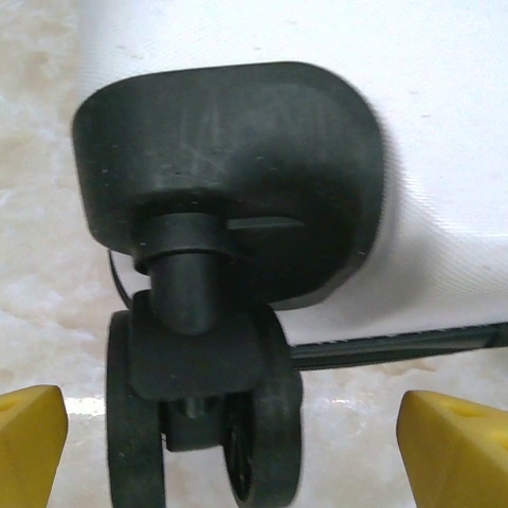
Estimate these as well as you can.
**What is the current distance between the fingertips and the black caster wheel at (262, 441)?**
about 0.016 m

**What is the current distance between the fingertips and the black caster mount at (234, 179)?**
about 0.052 m

